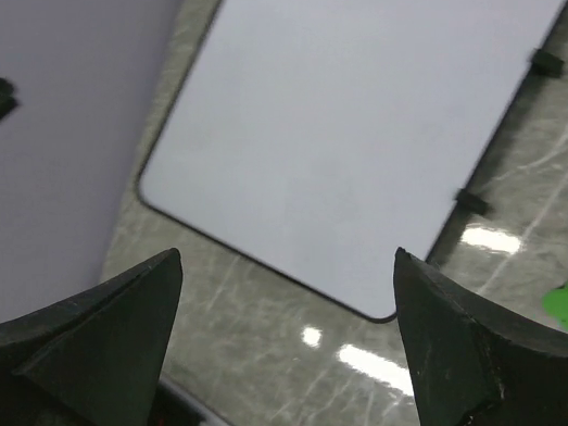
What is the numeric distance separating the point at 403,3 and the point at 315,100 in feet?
0.406

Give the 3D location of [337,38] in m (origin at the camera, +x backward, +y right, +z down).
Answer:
(-0.413, 0.052, -0.171)

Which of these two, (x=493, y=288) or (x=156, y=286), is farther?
(x=493, y=288)

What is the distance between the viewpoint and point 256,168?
0.445 m

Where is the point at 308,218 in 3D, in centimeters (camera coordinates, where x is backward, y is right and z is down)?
(-44.5, 2.6, 0.6)

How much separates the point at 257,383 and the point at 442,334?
496 mm

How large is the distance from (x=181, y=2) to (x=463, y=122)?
679mm

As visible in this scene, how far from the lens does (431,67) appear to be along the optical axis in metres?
0.407

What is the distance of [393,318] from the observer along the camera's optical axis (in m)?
0.441

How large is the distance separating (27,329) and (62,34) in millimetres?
798

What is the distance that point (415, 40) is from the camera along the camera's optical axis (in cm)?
40.5

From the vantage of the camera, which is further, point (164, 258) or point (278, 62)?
point (278, 62)

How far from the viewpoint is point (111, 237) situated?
85.7cm

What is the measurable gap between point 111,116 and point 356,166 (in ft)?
1.882

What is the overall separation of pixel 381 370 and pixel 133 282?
1.303ft

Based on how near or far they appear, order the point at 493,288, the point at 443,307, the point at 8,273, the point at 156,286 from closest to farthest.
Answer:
the point at 443,307 → the point at 156,286 → the point at 493,288 → the point at 8,273

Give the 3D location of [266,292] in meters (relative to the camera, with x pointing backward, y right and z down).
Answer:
(-0.568, -0.023, 0.106)

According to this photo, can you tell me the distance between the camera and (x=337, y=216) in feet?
1.449

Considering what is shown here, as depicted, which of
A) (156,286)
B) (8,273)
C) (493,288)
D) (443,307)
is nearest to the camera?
(443,307)

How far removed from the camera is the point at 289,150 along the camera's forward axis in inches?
17.22

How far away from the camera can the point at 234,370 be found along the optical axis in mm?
578

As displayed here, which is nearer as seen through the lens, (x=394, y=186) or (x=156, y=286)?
(x=156, y=286)

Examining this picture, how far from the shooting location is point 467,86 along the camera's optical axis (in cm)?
40.5
